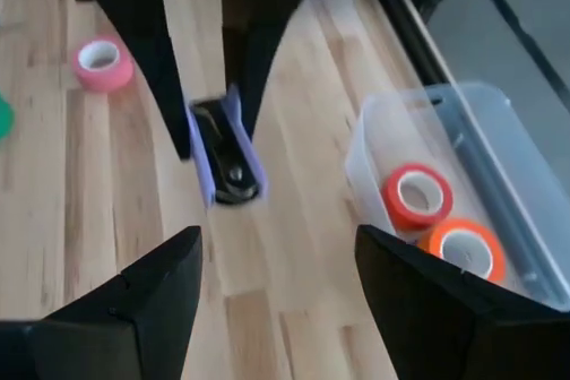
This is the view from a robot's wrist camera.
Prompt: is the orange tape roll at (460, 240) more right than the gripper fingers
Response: yes

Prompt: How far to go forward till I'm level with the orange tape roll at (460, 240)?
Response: 17.1 centimeters

